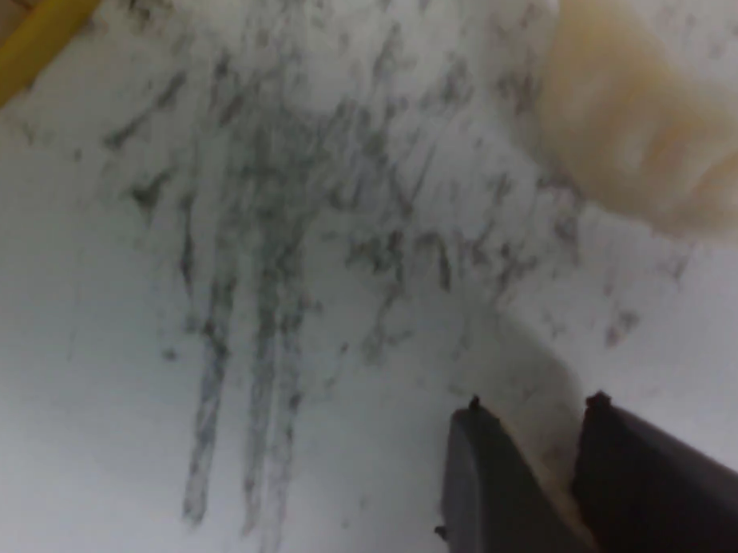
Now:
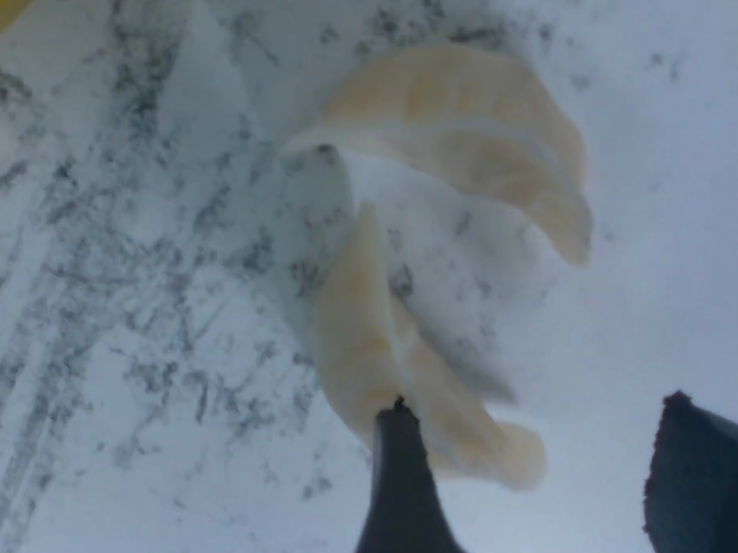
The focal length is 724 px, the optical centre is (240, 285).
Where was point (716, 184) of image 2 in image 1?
out of view
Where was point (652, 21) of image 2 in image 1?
out of view
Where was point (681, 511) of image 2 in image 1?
on the gripper
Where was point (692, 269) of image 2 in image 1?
out of view
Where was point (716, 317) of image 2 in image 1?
out of view
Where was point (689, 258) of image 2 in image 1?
out of view
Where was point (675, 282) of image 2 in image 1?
out of view
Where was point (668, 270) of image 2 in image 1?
out of view
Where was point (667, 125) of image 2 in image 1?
out of view
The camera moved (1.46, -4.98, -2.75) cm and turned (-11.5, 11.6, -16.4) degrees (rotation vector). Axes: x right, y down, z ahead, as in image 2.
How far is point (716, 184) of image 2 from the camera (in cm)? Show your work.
Match in image 1: out of view, so can't triangulate
Depth ≈ 12.7 cm
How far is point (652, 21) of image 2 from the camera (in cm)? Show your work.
Match in image 1: out of view, so can't triangulate
Depth ≈ 12.2 cm
